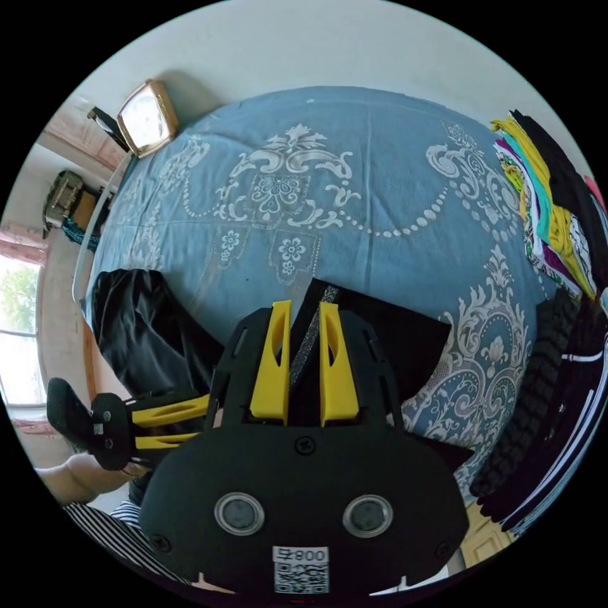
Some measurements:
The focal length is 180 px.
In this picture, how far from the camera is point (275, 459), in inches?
Around 1.6 inches.
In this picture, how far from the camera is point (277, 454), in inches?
Around 1.7 inches.
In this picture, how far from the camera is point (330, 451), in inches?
Around 1.7 inches.
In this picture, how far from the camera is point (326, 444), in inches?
Around 1.8 inches.
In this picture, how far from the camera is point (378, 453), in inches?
Around 1.6 inches.
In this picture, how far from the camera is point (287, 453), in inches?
Around 1.7 inches.
